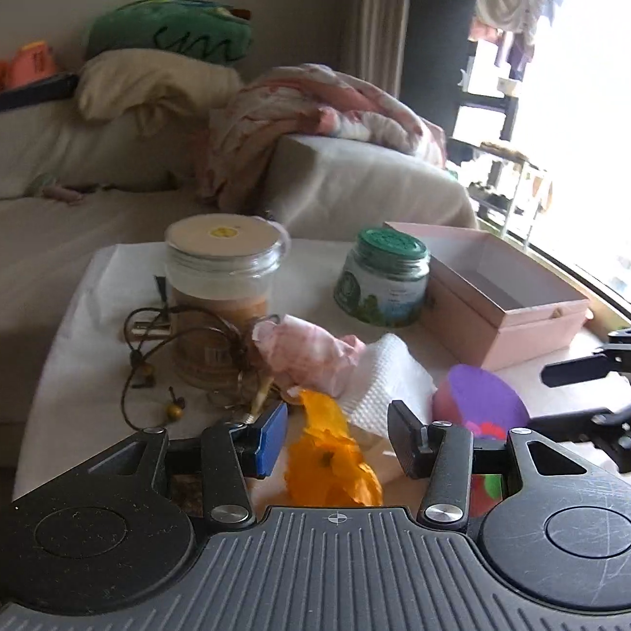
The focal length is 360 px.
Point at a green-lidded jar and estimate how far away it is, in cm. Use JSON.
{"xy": [384, 279], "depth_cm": 29.9}
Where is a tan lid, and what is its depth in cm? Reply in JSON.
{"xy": [222, 235], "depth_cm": 21.0}
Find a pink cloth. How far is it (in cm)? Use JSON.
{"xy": [306, 350], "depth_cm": 21.2}
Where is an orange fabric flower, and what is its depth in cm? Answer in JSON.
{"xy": [330, 461], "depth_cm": 14.4}
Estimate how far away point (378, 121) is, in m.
0.576
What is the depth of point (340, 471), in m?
0.140
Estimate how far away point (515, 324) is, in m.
0.290
